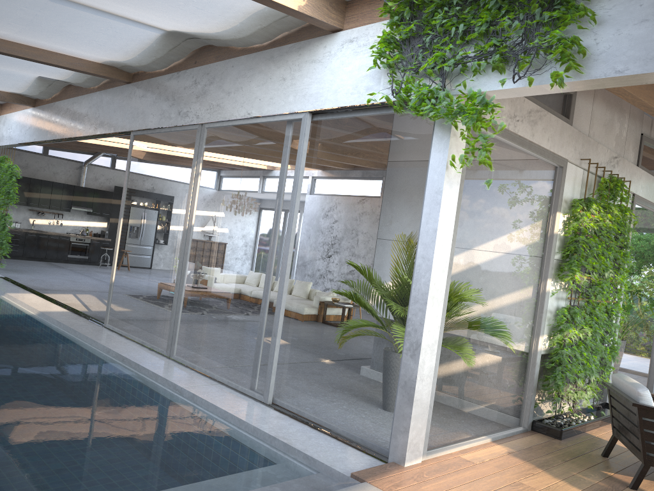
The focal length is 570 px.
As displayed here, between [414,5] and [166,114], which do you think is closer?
[414,5]

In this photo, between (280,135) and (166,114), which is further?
(166,114)

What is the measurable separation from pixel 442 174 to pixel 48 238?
1483 centimetres

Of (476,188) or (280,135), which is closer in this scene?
(476,188)

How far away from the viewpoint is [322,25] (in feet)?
16.3

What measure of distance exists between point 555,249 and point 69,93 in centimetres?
832

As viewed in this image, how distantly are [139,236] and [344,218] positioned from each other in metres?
3.59

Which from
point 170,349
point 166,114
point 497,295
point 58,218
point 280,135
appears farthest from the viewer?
point 58,218

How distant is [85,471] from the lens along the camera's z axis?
11.5 ft

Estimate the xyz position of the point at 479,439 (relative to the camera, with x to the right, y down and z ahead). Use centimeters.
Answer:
(132, 167, 489)

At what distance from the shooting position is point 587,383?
20.2ft

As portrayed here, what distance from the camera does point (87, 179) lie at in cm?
1727

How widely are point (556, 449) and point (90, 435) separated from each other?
388 cm

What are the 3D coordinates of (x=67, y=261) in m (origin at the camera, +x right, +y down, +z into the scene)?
(-7.58, 0.48, 16.54)

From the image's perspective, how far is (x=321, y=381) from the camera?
4.89 m

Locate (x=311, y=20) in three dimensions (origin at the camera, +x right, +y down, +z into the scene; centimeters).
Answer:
(-13, -193, 484)

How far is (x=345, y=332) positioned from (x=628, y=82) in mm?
2734

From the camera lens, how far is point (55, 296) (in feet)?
32.5

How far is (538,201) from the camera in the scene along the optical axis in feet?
17.3

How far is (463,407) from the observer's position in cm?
468

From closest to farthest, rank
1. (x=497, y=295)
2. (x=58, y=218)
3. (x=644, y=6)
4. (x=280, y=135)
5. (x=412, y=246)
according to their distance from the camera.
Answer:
(x=644, y=6), (x=412, y=246), (x=497, y=295), (x=280, y=135), (x=58, y=218)

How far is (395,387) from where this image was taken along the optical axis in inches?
170

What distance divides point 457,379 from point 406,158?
1.82m
